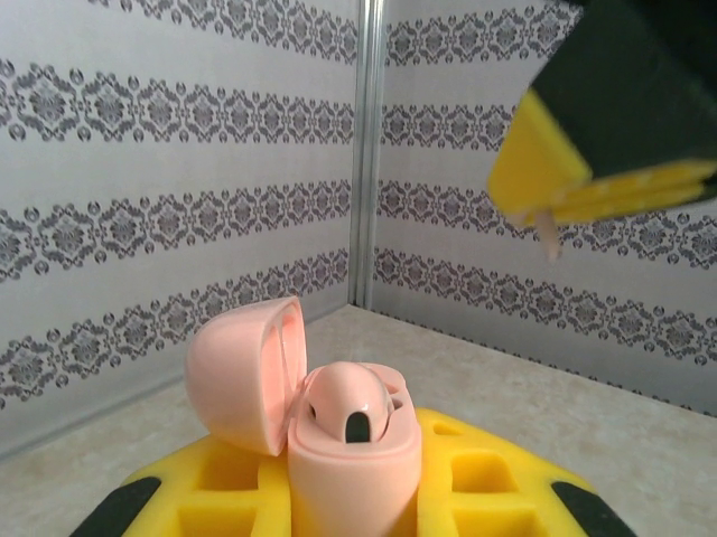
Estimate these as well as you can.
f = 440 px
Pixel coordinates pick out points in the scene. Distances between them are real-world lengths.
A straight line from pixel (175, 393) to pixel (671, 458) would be 57.3 centimeters long.
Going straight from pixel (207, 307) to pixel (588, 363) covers 58.6 centimeters.
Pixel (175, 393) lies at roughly 55.0 centimeters from the camera.
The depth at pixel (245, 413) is 6.5 centimeters.
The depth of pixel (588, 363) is 68.3 centimeters.
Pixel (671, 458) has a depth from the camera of 46.9 centimeters.
